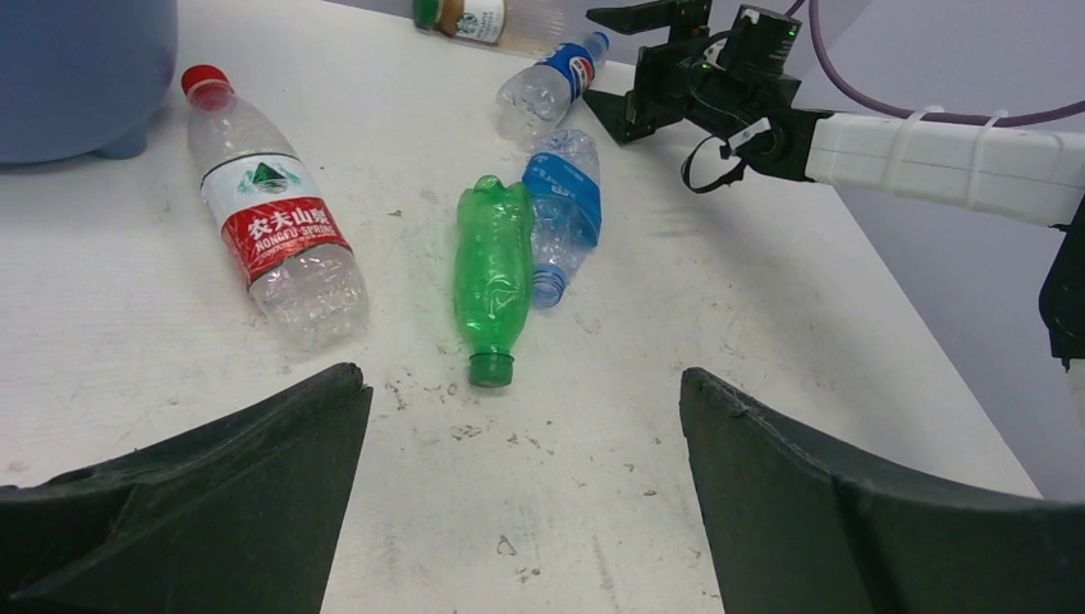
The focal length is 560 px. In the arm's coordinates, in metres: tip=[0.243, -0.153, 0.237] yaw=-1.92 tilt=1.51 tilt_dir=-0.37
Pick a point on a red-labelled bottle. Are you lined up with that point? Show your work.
Red-labelled bottle: pixel (284, 239)
Spot straight below the gripper: (372, 552)
Gap right in the image: about -0.094 m
Gap up in the image: about 0.163 m
Image right, in the arm's axes = (cos(yaw), sin(yaw)) = (cos(-1.92), sin(-1.92)) = (-0.342, -0.940)
Image up, in the arm's axes = (-sin(yaw), cos(yaw)) = (0.940, -0.342)
Move = gap right * image right + gap up * image up = -0.094 * (-0.342, -0.940) + 0.163 * (0.940, -0.342) = (0.185, 0.033) m
Goal = tip + move = (0.243, -0.153) + (0.185, 0.033) = (0.428, -0.120) m
Length of the move = sqrt(0.185^2 + 0.033^2) = 0.188 m
Lined up (within 0.02 m)? 0.188 >= 0.02, so no
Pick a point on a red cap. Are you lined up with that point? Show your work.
Red cap: pixel (205, 73)
Spot straight below the gripper: (372, 552)
Gap right in the image: about -0.186 m
Gap up in the image: about 0.296 m
Image right, in the arm's axes = (cos(yaw), sin(yaw)) = (cos(-1.92), sin(-1.92)) = (-0.342, -0.940)
Image up, in the arm's axes = (-sin(yaw), cos(yaw)) = (0.940, -0.342)
Move = gap right * image right + gap up * image up = -0.186 * (-0.342, -0.940) + 0.296 * (0.940, -0.342) = (0.342, 0.074) m
Goal = tip + move = (0.243, -0.153) + (0.342, 0.074) = (0.585, -0.079) m
Length of the move = sqrt(0.342^2 + 0.074^2) = 0.350 m
Lined up (within 0.02 m)? 0.350 >= 0.02, so no
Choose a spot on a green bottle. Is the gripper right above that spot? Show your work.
Green bottle: pixel (495, 214)
Spot straight below the gripper: (372, 552)
Gap right in the image: about 0.036 m
Gap up in the image: about 0.230 m
Image right, in the arm's axes = (cos(yaw), sin(yaw)) = (cos(-1.92), sin(-1.92)) = (-0.342, -0.940)
Image up, in the arm's axes = (-sin(yaw), cos(yaw)) = (0.940, -0.342)
Move = gap right * image right + gap up * image up = 0.036 * (-0.342, -0.940) + 0.230 * (0.940, -0.342) = (0.204, -0.113) m
Goal = tip + move = (0.243, -0.153) + (0.204, -0.113) = (0.447, -0.266) m
Length of the move = sqrt(0.204^2 + (-0.113)^2) = 0.233 m
Lined up (within 0.02 m)? 0.233 >= 0.02, so no
